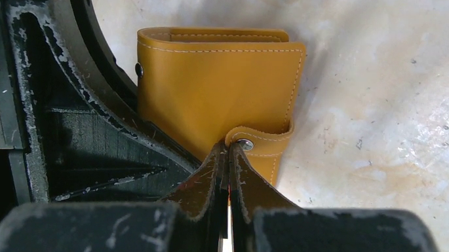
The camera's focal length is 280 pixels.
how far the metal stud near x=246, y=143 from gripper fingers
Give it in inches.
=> About 0.5 inches.
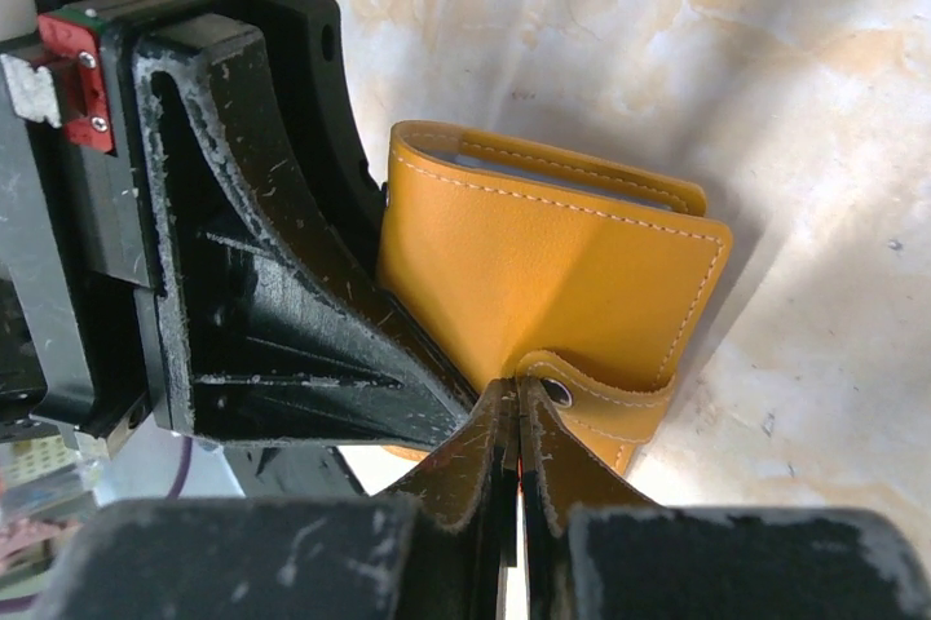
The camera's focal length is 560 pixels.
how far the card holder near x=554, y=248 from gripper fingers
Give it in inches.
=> About 1.8 inches.
